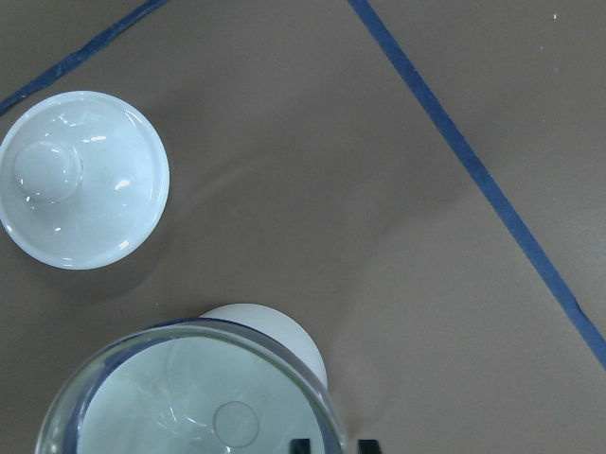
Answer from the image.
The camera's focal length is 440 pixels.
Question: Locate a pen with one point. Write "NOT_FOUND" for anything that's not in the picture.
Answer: NOT_FOUND

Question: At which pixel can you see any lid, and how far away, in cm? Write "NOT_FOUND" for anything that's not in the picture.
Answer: (83, 181), 26.1 cm

